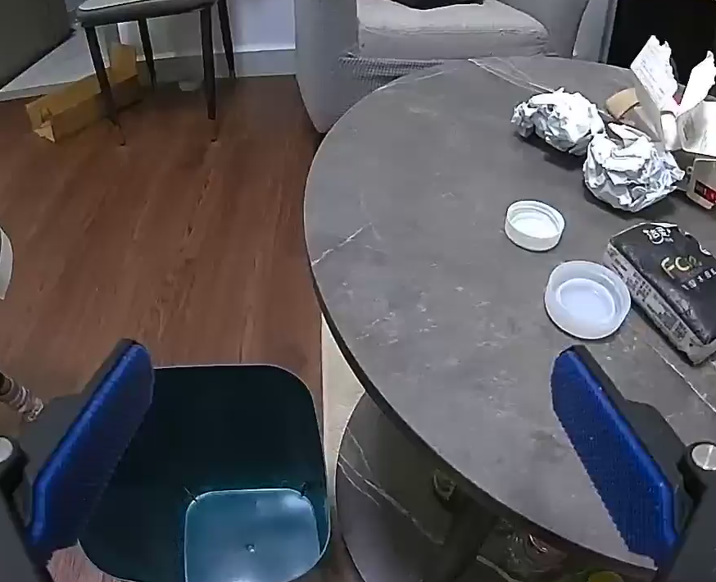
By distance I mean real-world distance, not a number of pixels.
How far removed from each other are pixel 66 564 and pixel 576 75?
0.88 m

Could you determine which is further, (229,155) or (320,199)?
(229,155)

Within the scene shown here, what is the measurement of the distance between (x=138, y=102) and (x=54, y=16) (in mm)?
1303

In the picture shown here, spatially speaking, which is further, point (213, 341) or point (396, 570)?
point (213, 341)

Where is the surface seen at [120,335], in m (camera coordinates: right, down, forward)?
(-0.437, 0.096, 0.860)

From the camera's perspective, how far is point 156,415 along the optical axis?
52.1cm

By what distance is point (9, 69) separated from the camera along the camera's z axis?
182.5 cm

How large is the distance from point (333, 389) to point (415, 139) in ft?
1.79

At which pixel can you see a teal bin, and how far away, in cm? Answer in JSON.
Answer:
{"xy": [221, 481], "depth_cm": 65.4}

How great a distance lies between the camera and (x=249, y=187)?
3.877 ft

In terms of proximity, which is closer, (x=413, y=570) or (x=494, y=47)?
(x=413, y=570)

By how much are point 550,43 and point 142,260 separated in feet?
3.56

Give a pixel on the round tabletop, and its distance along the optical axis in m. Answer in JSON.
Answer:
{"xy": [434, 318], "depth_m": 0.217}

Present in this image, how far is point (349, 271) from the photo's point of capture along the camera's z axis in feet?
0.78

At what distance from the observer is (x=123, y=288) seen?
94.3 cm

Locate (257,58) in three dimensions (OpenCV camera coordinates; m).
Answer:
(-0.359, -0.814, 1.623)

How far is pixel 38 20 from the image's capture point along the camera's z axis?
76.67 inches

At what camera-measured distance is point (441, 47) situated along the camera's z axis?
40.38 inches

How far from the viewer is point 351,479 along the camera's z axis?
0.56 metres
